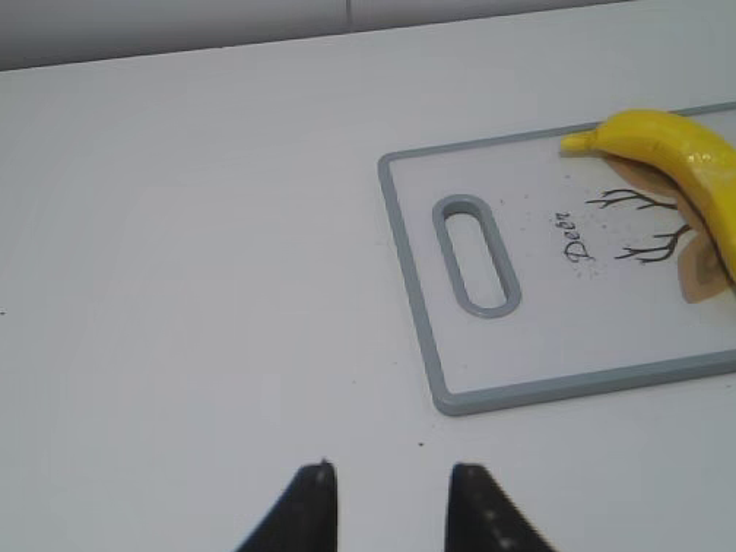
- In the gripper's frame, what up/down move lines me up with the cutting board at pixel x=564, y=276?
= down by 5.3 cm
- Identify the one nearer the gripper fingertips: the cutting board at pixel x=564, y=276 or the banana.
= cutting board
